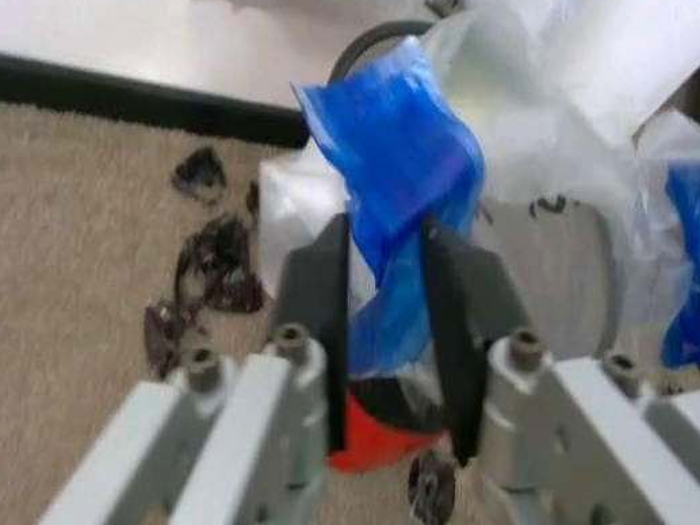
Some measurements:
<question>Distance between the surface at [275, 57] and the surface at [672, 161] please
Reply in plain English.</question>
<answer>The surface at [672, 161] lies at a distance from the surface at [275, 57] of about 37.3 cm.</answer>
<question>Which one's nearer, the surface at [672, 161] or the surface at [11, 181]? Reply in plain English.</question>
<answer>Weighing the surface at [672, 161] against the surface at [11, 181] for camera distance, the nearer is the surface at [672, 161].</answer>
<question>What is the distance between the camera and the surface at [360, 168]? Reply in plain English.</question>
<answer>In this image, the depth of the surface at [360, 168] is roughly 14.1 cm.</answer>
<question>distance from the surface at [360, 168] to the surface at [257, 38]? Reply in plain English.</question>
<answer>The actual distance between the surface at [360, 168] and the surface at [257, 38] is close to 36.8 cm.</answer>
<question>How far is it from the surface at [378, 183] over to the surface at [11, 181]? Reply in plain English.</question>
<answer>Measured point to point, the surface at [378, 183] and the surface at [11, 181] are 46.4 cm apart.</answer>
